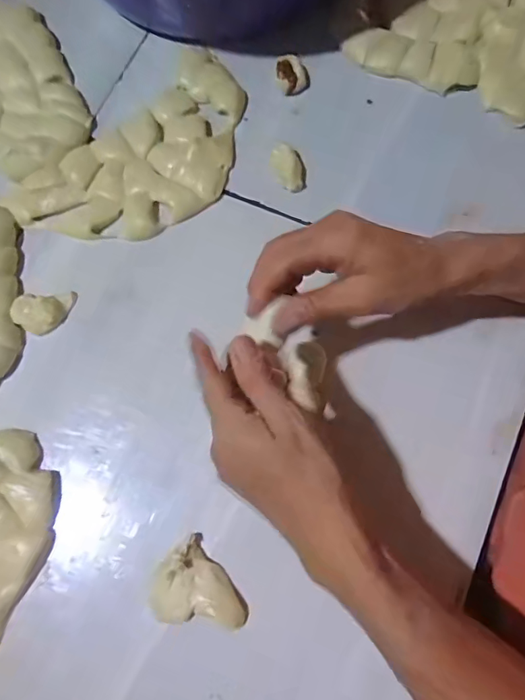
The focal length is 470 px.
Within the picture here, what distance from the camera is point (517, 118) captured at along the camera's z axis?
476 mm

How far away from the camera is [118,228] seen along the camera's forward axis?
45.3 centimetres

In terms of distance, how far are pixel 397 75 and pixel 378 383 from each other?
1.088ft

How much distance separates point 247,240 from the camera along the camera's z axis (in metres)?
0.486

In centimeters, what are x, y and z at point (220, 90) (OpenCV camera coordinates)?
(-4.4, -26.9, 48.1)

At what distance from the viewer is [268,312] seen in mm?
307

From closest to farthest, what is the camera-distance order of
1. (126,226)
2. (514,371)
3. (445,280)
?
1. (445,280)
2. (514,371)
3. (126,226)

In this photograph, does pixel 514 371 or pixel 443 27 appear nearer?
pixel 514 371

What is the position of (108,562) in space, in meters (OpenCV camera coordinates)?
(-0.236, 0.325, 0.706)

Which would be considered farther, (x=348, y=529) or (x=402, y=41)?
(x=402, y=41)

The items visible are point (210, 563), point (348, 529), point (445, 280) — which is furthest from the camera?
point (210, 563)

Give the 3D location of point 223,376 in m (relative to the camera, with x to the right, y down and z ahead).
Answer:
(-0.026, 0.018, 0.307)

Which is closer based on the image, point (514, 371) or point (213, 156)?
point (514, 371)

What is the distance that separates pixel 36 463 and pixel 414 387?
33.3cm

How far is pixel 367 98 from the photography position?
493mm

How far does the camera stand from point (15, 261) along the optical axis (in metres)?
0.443

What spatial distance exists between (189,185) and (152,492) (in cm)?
51.1

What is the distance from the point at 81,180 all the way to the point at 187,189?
0.108m

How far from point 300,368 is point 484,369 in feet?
0.522

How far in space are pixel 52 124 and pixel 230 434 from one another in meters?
0.384

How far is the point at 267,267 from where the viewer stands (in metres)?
0.306

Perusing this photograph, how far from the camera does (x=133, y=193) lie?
456mm

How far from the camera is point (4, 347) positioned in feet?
1.357
